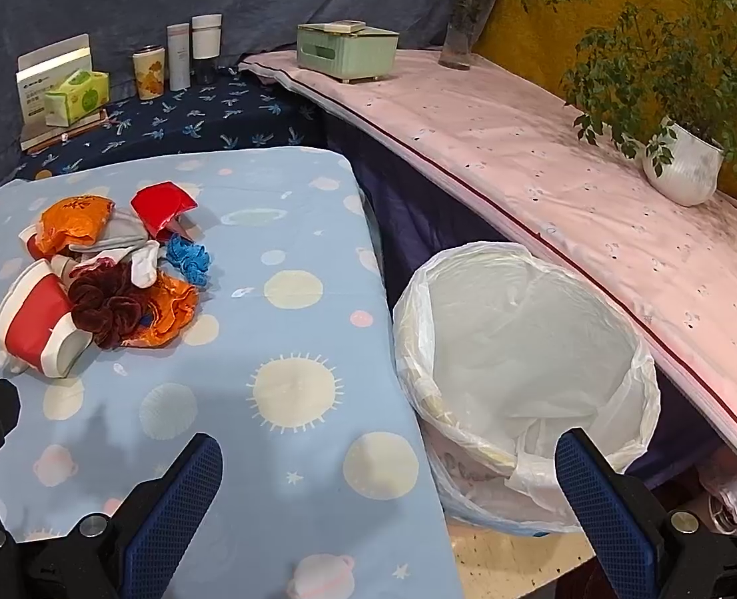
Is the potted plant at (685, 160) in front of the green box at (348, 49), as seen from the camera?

yes

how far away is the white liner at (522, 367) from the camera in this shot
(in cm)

48.5cm

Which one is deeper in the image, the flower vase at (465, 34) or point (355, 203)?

the flower vase at (465, 34)

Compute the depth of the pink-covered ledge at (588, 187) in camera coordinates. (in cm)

55.1cm

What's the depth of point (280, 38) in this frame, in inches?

39.8in

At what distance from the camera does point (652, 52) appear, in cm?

61.8cm

